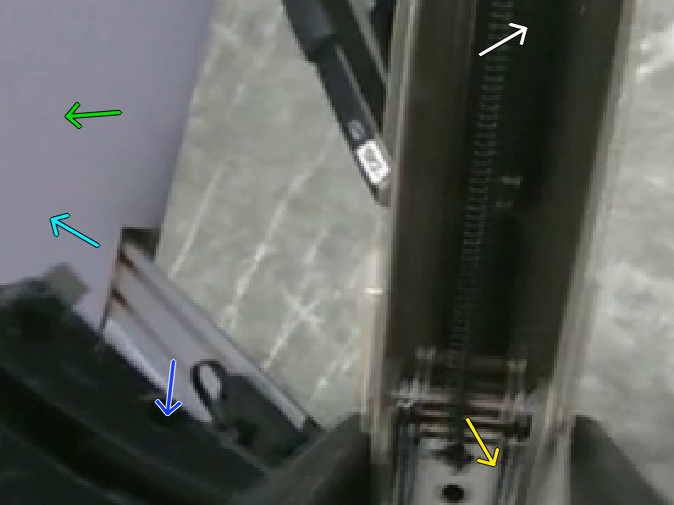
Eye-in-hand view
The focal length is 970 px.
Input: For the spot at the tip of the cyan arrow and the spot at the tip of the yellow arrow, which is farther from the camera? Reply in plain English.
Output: It would be the spot at the tip of the cyan arrow.
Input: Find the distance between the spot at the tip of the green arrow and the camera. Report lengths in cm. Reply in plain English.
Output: Roughly 71.8 cm.
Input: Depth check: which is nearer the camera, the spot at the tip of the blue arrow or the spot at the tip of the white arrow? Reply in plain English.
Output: Going with the spot at the tip of the white arrow.
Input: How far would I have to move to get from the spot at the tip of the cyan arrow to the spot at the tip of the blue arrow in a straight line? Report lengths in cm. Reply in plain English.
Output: Roughly 55.8 cm in a straight line.
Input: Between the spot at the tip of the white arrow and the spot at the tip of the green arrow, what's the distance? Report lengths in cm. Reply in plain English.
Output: Roughly 65.6 cm.
